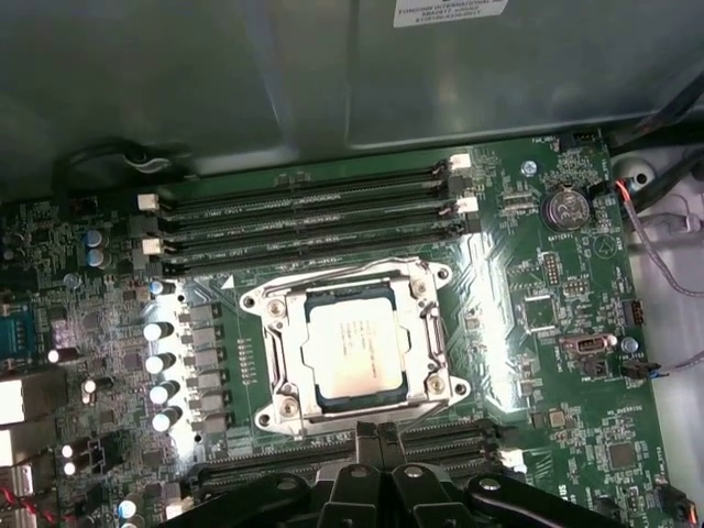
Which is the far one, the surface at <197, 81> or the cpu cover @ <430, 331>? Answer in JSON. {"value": "cpu cover @ <430, 331>"}
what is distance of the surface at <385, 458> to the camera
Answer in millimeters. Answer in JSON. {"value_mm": 129}
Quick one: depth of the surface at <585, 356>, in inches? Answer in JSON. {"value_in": 8.3}
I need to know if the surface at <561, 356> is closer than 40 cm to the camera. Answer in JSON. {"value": true}
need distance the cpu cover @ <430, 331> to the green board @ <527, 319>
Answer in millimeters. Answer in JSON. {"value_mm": 50}
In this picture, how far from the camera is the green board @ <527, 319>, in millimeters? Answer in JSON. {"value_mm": 213}
